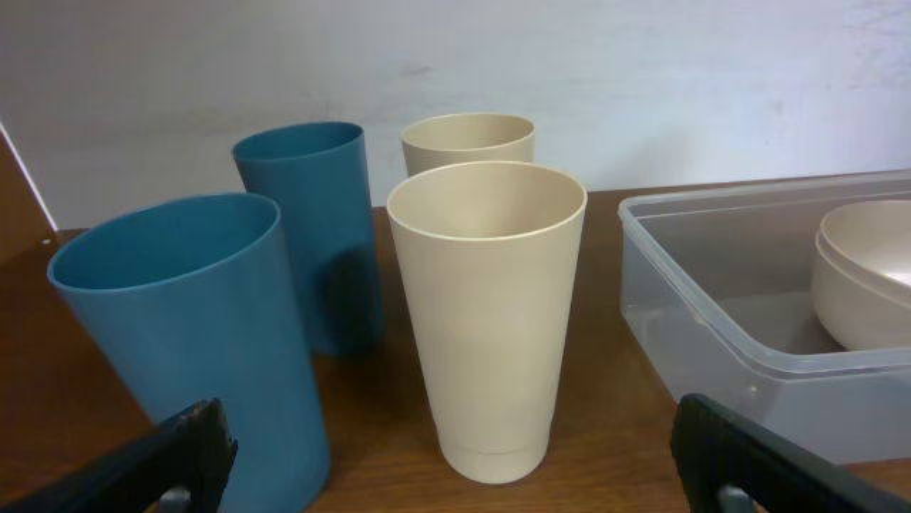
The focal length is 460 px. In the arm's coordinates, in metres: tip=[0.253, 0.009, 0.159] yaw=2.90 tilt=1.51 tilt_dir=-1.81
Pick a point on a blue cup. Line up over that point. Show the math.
Blue cup: pixel (302, 161)
Spot straight below the gripper: below the picture
Error right in the picture ≈ -0.094 m
Error up in the picture ≈ 0.207 m
Picture right, in the arm's axes = (cos(yaw), sin(yaw)) = (cos(2.90), sin(2.90)) = (-0.971, 0.239)
Picture up, in the arm's axes = (-sin(yaw), cos(yaw)) = (-0.239, -0.971)
Move = error right × picture right + error up × picture up = -0.094 × (-0.971, 0.239) + 0.207 × (-0.239, -0.971) = (0.042, -0.223) m
Target = tip + move = (0.253, 0.009) + (0.042, -0.223) = (0.295, -0.214) m
Length of the move = √(0.042² + (-0.223)²) = 0.227 m
Lined up before moving (within 0.02 m)? 0.227 ≥ 0.02, so no
